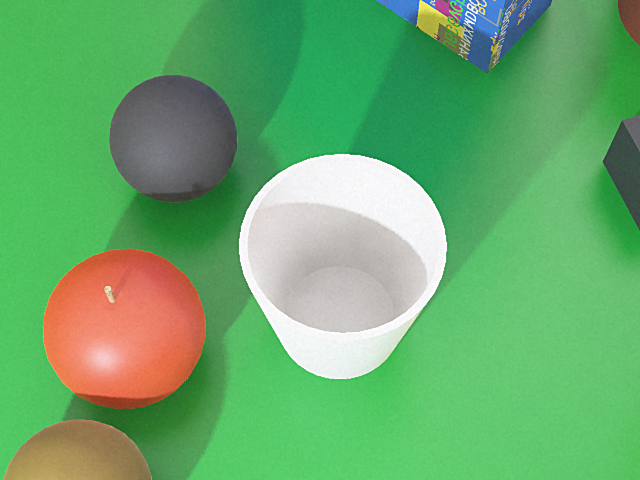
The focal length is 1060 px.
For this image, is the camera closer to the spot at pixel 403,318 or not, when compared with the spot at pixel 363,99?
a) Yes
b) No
a) Yes
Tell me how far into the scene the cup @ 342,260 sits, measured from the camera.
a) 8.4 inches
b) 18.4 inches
b) 18.4 inches
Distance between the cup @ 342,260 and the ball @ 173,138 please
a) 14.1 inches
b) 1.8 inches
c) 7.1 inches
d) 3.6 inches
d) 3.6 inches
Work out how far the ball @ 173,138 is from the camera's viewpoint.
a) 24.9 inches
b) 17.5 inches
b) 17.5 inches
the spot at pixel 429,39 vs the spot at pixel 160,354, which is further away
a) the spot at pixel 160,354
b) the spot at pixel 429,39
b) the spot at pixel 429,39
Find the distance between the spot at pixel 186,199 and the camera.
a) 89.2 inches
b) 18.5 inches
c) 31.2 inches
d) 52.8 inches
b) 18.5 inches
